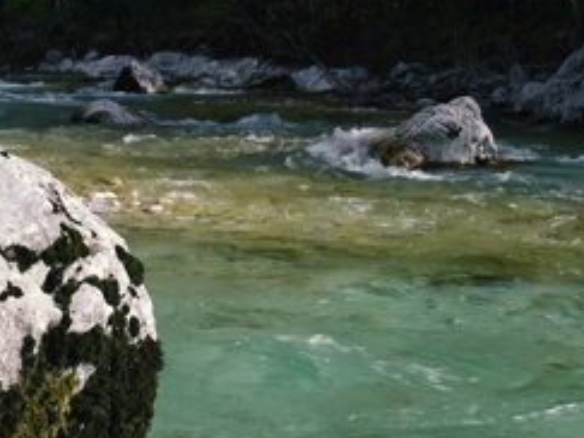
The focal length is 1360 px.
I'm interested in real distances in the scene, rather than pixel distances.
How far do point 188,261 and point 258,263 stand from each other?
19.3 inches

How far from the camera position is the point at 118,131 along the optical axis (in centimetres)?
1976

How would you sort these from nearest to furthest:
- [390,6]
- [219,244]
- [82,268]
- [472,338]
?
[82,268] < [472,338] < [219,244] < [390,6]

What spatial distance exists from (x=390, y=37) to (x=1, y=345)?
32116 millimetres

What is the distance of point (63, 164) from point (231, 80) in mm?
18788

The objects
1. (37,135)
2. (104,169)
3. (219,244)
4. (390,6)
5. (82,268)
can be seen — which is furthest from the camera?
(390,6)

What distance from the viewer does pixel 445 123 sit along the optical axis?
1598 cm

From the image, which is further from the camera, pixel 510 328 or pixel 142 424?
pixel 510 328

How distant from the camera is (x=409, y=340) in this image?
745 centimetres

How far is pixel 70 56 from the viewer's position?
43685 millimetres

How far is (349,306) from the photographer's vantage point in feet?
27.1

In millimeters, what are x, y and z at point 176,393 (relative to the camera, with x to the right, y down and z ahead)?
(-543, 820, 6345)

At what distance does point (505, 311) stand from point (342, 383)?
1909 millimetres

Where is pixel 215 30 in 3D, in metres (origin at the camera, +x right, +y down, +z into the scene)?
(-2.29, -5.58, 40.46)

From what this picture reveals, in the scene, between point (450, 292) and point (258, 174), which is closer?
point (450, 292)

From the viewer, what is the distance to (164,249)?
392 inches

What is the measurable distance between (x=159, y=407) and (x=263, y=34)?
101 ft

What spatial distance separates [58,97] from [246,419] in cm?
2226

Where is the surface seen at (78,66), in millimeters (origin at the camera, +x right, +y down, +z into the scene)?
(-6549, -4662, 41609)

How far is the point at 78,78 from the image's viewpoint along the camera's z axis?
36.2 metres

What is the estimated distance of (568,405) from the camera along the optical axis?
20.5ft

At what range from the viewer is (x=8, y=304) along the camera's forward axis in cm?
308

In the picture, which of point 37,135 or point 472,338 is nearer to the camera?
point 472,338
